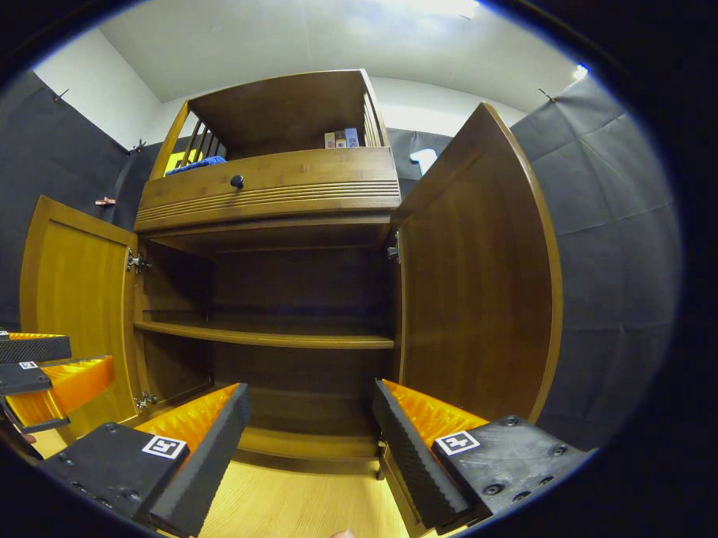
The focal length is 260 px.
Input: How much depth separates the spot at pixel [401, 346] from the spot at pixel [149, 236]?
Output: 5.6 cm.
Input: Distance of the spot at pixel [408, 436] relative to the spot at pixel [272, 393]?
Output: 80.1 cm.
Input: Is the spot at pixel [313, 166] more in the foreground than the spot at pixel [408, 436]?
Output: No.
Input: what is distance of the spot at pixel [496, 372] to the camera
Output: 14.4 cm.
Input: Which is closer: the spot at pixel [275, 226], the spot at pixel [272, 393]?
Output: The spot at pixel [275, 226].
